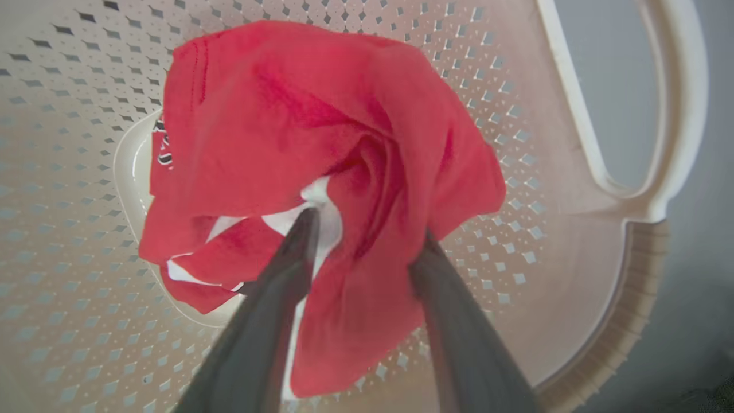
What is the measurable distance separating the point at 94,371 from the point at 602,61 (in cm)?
44.3

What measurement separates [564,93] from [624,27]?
0.222 m

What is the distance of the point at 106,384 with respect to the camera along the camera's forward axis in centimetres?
15.6

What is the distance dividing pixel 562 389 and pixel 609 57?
285 mm

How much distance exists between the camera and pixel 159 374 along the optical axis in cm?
17.8

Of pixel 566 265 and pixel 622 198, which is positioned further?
pixel 566 265

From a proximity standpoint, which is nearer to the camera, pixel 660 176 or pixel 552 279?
pixel 660 176

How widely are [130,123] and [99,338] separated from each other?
144 millimetres

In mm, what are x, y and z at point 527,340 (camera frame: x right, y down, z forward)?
(75, 65, 129)

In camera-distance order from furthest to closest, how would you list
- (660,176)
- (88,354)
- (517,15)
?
(88,354)
(517,15)
(660,176)

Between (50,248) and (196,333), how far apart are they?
0.356 ft

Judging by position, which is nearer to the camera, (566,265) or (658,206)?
(658,206)

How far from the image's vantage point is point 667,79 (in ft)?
0.280

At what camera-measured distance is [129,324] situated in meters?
0.186

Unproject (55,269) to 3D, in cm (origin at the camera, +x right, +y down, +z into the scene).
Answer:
(-18.5, 4.1, 16.0)

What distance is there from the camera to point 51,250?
6.34 inches

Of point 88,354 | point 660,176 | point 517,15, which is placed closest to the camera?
point 660,176

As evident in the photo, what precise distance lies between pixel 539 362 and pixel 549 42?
0.136 metres

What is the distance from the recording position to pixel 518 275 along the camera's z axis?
159 millimetres

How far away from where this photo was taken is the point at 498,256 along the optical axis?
0.178 metres

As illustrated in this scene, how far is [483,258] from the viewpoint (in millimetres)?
187

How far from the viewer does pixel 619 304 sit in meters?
0.106

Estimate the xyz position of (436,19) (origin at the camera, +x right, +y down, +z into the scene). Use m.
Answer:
(0.043, -0.107, 0.165)
